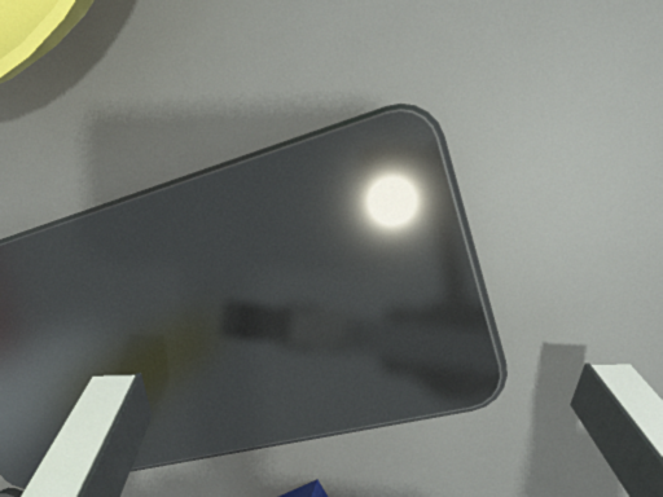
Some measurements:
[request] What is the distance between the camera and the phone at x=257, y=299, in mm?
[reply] 113
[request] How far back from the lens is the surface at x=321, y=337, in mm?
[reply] 111
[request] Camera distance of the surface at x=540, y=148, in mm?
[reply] 103
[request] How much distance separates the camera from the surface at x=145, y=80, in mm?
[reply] 120
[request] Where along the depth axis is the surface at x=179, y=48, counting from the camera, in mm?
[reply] 117
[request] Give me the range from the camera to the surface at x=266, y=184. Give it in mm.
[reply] 109
